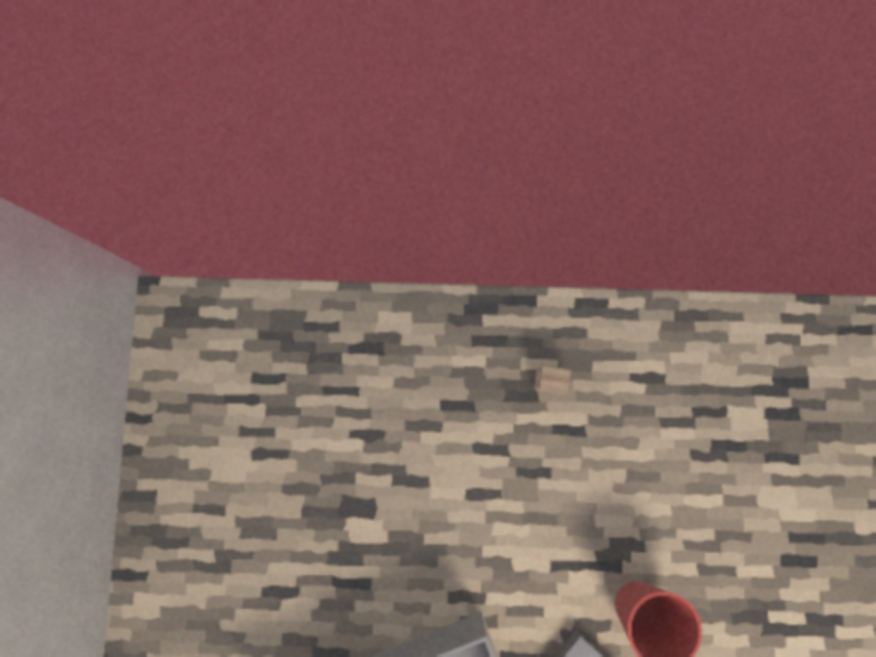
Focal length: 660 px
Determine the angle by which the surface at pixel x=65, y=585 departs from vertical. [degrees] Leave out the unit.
0
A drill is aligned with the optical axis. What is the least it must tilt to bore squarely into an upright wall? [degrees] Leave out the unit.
82
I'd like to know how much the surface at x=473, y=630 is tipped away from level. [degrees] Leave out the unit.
90
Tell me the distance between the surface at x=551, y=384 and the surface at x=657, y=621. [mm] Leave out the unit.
270
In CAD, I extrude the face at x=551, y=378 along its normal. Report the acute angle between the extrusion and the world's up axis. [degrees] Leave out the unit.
0
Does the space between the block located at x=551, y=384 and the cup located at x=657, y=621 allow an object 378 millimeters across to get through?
no
